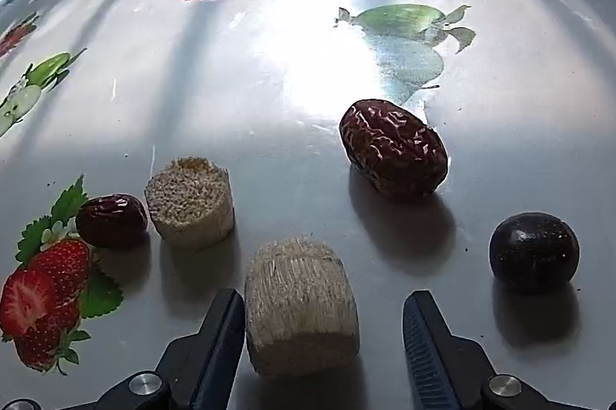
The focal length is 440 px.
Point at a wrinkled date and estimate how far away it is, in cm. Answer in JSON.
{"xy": [393, 149], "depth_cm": 13.9}
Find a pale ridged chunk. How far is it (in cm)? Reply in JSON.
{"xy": [301, 316], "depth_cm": 9.9}
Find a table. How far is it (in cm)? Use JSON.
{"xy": [542, 91], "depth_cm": 17.1}
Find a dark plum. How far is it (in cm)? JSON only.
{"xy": [534, 250], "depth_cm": 11.3}
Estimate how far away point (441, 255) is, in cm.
13.7
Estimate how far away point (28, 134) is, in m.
0.237
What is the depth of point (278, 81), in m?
0.207
